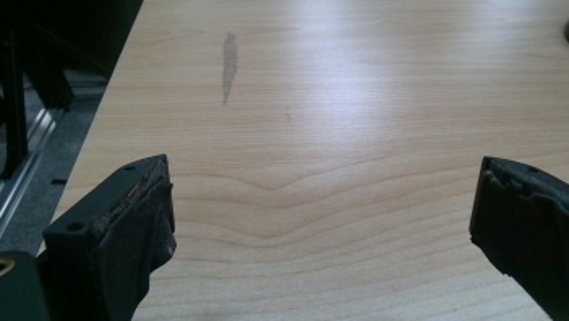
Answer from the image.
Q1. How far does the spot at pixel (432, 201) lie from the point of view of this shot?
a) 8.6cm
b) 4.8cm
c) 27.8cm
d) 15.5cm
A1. d)

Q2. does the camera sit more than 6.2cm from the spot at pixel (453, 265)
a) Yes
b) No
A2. a)

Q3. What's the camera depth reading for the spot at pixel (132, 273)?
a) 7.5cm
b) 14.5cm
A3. a)

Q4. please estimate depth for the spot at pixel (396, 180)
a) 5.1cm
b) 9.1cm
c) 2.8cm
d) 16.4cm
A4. d)

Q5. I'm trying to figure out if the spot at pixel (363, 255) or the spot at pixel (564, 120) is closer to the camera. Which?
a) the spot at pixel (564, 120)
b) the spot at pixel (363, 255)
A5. b)

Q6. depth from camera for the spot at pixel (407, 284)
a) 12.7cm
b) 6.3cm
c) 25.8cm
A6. a)

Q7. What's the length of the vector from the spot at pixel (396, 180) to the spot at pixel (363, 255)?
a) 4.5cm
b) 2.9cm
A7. a)

